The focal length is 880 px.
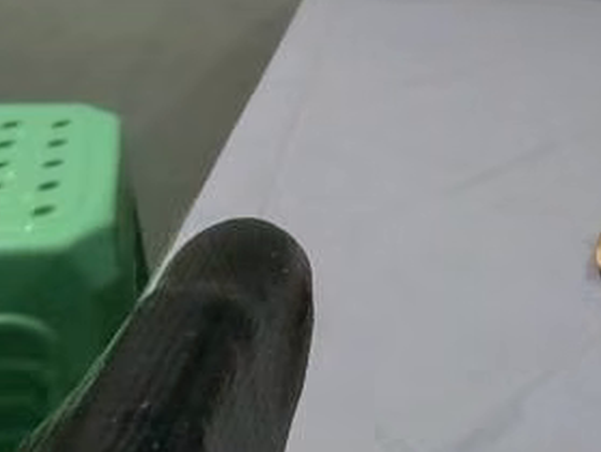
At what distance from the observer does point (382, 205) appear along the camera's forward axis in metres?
0.38

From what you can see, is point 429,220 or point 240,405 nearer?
point 240,405

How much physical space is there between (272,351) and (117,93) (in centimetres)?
90.8

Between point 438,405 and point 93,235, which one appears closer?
point 438,405

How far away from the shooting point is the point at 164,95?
37.67 inches

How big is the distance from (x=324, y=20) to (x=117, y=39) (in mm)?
297

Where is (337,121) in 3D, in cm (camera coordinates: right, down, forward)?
(2.0, -5.6, 47.1)

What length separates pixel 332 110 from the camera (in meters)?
0.49

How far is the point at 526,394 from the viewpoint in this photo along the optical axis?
0.883 feet

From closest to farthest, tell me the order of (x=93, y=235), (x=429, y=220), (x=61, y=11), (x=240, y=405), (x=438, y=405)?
1. (x=240, y=405)
2. (x=438, y=405)
3. (x=429, y=220)
4. (x=93, y=235)
5. (x=61, y=11)

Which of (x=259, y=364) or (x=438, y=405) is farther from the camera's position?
(x=438, y=405)

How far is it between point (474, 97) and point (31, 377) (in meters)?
0.40

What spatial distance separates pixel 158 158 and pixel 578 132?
595 mm

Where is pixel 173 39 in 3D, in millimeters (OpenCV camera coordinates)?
(-128, -193, 931)

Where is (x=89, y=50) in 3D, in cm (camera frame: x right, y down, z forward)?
(-21.3, -18.2, 94.6)

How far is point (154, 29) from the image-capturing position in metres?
0.93

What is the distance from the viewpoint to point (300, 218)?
0.37m

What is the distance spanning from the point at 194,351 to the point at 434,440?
0.19 metres

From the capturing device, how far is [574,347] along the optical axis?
29.3cm

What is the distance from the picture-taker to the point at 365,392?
26.8 centimetres

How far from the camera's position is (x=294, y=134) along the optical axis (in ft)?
1.48

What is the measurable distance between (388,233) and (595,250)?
87mm

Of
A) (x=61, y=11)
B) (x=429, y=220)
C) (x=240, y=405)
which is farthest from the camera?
(x=61, y=11)
